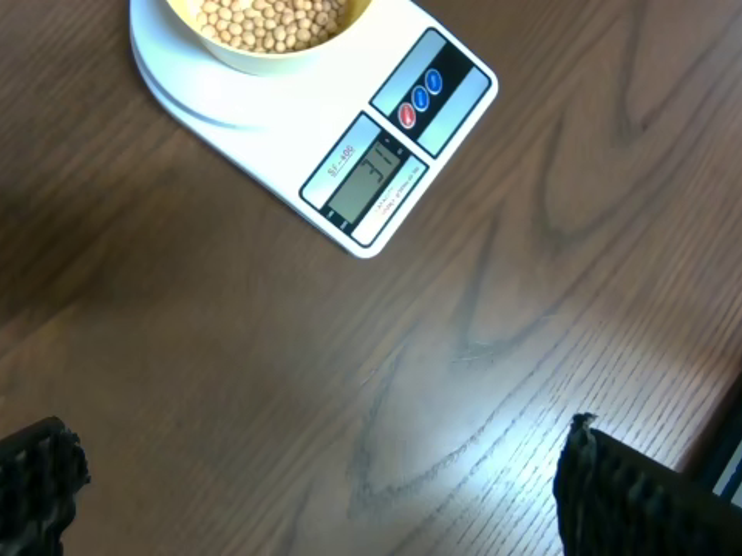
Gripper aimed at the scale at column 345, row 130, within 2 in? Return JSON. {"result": true}
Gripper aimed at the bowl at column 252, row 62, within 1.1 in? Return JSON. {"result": false}
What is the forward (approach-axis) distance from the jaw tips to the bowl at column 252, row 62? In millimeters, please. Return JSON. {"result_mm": 213}
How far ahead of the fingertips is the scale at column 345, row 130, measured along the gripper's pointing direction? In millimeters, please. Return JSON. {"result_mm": 246}
